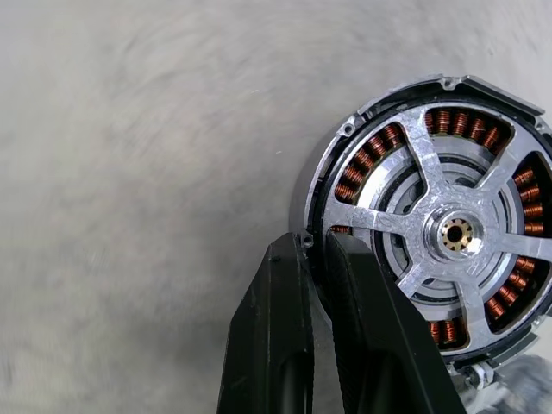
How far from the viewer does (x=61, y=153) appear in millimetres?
101

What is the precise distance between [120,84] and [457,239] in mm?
113

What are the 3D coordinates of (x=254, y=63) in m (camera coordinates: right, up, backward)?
(-0.006, 0.051, -0.119)

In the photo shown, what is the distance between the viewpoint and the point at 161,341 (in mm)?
108

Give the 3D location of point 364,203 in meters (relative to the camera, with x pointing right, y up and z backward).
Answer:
(0.027, 0.002, -0.100)

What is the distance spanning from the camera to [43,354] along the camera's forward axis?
99mm

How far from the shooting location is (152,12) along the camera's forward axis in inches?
4.28

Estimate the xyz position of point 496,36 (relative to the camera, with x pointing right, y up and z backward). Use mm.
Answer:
(106, 81, -157)

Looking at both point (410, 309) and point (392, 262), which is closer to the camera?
point (410, 309)

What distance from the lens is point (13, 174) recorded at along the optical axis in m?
0.096

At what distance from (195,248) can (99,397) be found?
2.11 inches

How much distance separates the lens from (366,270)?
0.238ft

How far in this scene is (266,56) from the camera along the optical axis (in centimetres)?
12.1

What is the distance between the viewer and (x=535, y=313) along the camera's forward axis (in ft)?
0.340

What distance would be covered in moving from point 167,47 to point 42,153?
0.168ft

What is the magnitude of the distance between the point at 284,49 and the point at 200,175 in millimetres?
56

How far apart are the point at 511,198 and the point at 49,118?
0.463 feet

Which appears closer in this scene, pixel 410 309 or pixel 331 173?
pixel 410 309

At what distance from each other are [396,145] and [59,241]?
0.343ft

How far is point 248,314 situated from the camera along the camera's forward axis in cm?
6.6

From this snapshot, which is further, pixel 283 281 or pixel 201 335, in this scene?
pixel 201 335
